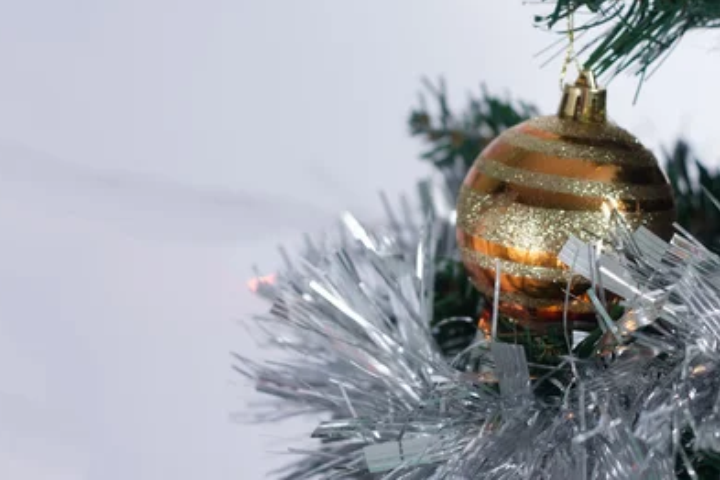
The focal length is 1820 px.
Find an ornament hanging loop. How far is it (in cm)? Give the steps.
Position in the image: (581, 88)
Edges: (568, 13), (589, 121)
Apparent span = sqrt((589 - 568)^2 + (121 - 13)^2) = 110 px
Actual span ≈ 3.1 cm
Depth = focal length * actual span / apparent span = 1820 * 3.1 / 110 = 51.3 cm
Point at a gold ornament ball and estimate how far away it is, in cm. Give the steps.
Position in the image: (556, 206)
Edges: (490, 301), (612, 123)
Apparent span = sqrt((612 - 490)^2 + (301 - 123)^2) = 216 px
Actual span ≈ 6.0 cm
Depth = focal length * actual span / apparent span = 1820 * 6.0 / 216 = 50.6 cm
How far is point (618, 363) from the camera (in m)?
0.46
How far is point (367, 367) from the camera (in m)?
0.52
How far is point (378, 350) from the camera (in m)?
0.52
